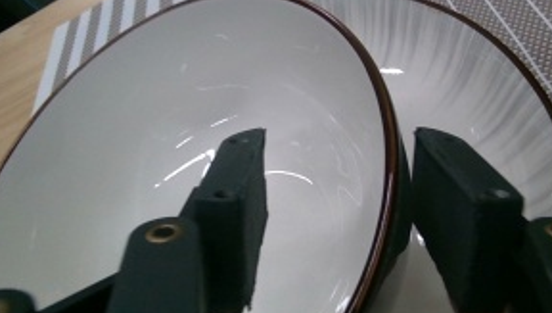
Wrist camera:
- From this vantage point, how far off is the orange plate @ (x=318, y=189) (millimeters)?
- No orange plate in this image
- What's the range from the camera to point (x=457, y=81) (millimeters)?
- 136 mm
- Checking: how far is point (x=27, y=131) from my camera right now (millimeters)?
- 134 mm
